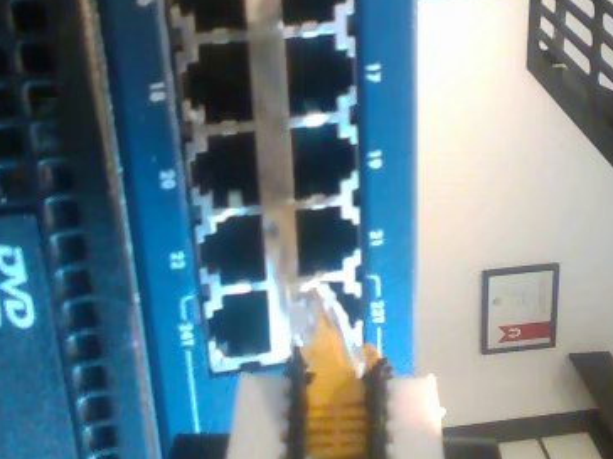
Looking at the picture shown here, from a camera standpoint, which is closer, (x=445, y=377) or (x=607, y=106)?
(x=607, y=106)

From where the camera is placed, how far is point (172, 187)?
15.4 centimetres

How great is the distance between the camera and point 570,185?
260.8 centimetres

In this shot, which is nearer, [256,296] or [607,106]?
[256,296]

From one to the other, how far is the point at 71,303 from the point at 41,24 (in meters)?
0.041

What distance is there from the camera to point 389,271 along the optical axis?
0.547 ft

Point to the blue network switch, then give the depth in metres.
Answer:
(384,27), 0.146 metres

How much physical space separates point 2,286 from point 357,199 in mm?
54

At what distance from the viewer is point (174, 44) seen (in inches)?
5.64

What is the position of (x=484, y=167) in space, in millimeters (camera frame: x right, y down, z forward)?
(450, -157, 2574)

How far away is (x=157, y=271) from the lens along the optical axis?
0.160 m

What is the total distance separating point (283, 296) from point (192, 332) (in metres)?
0.016

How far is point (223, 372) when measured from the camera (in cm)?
17.2

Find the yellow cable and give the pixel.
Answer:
(334,439)

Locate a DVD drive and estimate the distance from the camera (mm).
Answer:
(15, 281), 146 mm

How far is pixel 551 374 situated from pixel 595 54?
97.93 inches

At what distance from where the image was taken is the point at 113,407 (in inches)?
6.27

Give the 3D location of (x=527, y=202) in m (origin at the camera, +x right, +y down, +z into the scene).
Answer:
(0.571, -0.069, 2.626)

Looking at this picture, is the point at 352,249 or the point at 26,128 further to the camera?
the point at 352,249

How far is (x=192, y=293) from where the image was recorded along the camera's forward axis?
0.164 metres
